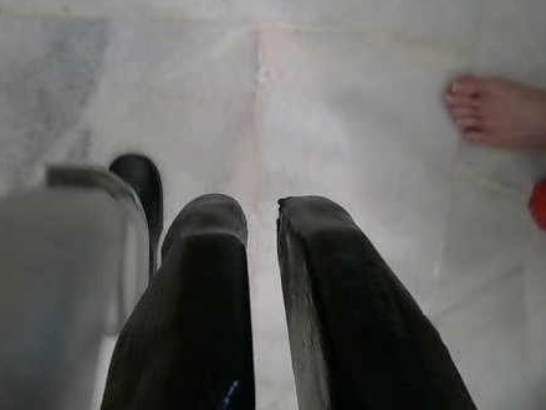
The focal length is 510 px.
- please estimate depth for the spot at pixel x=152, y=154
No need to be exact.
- Roughly 62 centimetres
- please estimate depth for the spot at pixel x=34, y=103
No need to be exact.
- Roughly 59 centimetres
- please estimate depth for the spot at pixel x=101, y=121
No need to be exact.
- Roughly 60 centimetres
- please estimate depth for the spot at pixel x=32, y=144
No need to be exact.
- Roughly 59 centimetres
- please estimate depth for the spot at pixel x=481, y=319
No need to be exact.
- Roughly 76 centimetres
